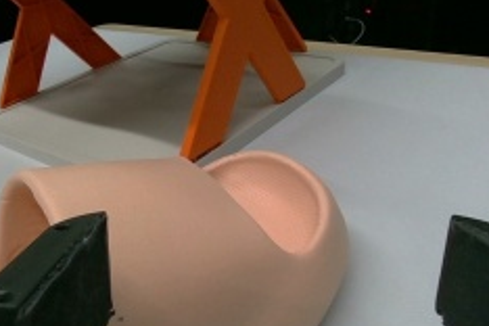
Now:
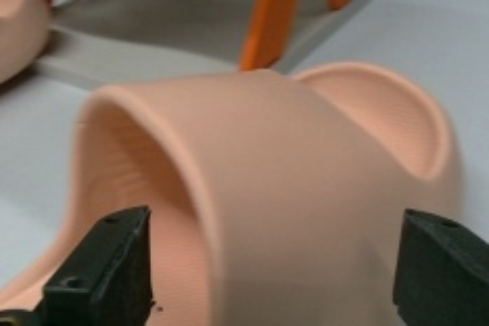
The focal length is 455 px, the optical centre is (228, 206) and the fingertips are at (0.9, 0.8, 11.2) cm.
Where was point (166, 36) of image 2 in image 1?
[127, 121]
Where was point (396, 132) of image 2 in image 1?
[294, 212]
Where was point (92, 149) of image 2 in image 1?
[14, 221]
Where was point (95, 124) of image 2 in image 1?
[17, 200]
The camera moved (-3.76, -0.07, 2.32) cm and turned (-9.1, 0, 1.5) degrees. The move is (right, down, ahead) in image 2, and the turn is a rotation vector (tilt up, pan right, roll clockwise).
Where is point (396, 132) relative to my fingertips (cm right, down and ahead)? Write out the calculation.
Same point in image 1: (294, 212)
Lens distortion: small
With the camera's turn undone = (294, 212) rotated by (9.1, 0, -1.5) degrees = (294, 138)
Shift in x = 294 − 396 = -102 px
Pixels from centre = 294 − 228 = 66 px
Depth = (focal length × move right − pixels from centre × move ahead) / shift = (455 × (-3.76) − 66 × 2.32) / (-102) = (-1710.8 − 153.12) / (-102) = -1863.92 / (-102) = 18.3 cm
Right of the camera = (x − centre x) × depth / focal length = (396 − 228) × 18.3 / 455 = 6.8 cm
Down from the camera = (y − centre y) × depth / focal length = (132 − 206) × 18.3 / 455 = -3.0 cm
From the fingertips = (right, down, depth) − fingertips = (6.8, -3.0, 18.3) − (0.9, 0.8, 11.2) = (5.9, -3.8, 7.1) cm
Would closing now pinch that exact spot? no
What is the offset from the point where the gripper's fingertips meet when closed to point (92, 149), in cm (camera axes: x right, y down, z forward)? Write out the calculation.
Same point in image 1: (14, 221)
Lens distortion: small
With the camera's turn undone = (14, 221) rotated by (9.1, 0, -1.5) degrees = (12, 154)
Shift in x = 12 − 92 = -80 px
Pixels from centre = 12 − 228 = -216 px
Depth = (focal length × move right − pixels from centre × move ahead) / shift = (455 × (-3.76) − (-216) × 2.32) / (-80) = (-1710.8 − (-501.12)) / (-80) = -1209.68 / (-80) = 15.1 cm
Right of the camera = (x − centre x) × depth / focal length = (92 − 228) × 15.1 / 455 = -4.5 cm
Down from the camera = (y − centre y) × depth / focal length = (149 − 206) × 15.1 / 455 = -1.9 cm
From the fingertips = (right, down, depth) − fingertips = (-4.5, -1.9, 15.1) − (0.9, 0.8, 11.2) = (-5.4, -2.7, 3.9) cm
Would closing now pinch that exact spot? no
